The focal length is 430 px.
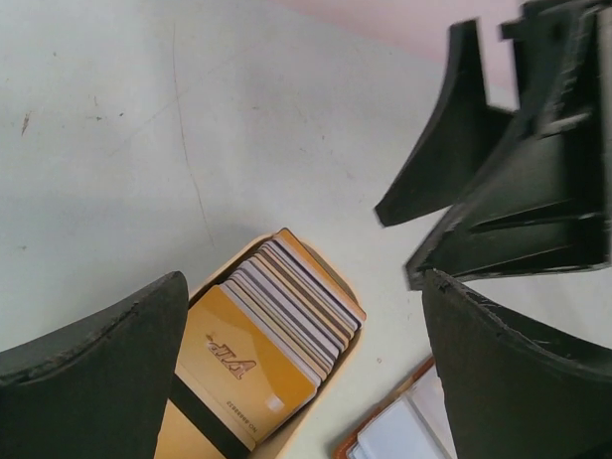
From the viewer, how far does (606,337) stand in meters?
0.516

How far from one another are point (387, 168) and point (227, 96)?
19.3 cm

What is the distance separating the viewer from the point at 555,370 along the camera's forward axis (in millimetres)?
69

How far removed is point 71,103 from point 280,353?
25.3 centimetres

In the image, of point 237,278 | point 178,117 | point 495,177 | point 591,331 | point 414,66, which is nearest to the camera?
point 495,177

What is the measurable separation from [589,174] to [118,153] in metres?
0.306

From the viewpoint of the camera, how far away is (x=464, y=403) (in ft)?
0.361

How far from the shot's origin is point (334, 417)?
0.986 ft

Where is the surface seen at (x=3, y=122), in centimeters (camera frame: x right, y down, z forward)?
(-21.3, -7.5, 29.9)

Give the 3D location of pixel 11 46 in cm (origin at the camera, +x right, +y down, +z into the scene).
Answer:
(-23.1, -14.4, 33.3)

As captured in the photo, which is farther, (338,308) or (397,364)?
(397,364)

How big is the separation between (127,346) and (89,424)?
0.020m

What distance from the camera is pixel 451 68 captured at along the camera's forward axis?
0.241m

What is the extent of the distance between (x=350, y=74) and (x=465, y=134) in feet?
1.114

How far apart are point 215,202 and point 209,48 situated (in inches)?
7.55

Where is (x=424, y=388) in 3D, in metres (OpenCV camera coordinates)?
(0.095, 0.127, 0.338)

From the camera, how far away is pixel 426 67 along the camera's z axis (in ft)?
2.185

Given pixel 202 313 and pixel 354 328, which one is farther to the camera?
pixel 354 328

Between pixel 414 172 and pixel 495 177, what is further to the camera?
pixel 414 172

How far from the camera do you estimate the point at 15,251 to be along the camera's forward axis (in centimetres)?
26.0

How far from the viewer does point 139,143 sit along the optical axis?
1.126 feet

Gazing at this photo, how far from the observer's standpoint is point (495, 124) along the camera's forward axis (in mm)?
243

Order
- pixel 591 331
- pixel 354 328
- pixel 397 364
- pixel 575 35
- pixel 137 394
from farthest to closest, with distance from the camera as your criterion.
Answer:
1. pixel 591 331
2. pixel 397 364
3. pixel 354 328
4. pixel 575 35
5. pixel 137 394
